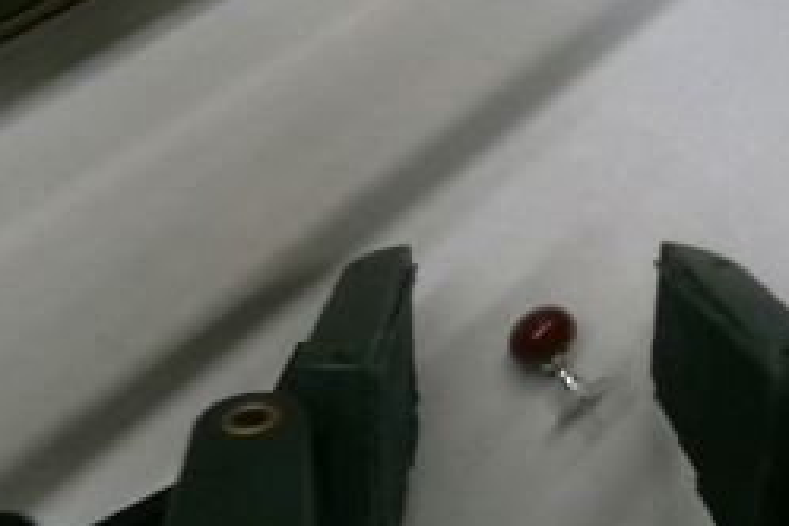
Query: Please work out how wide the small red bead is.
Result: I'd say 1.1 cm.
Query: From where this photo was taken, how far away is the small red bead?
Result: Looks like 11.1 cm.
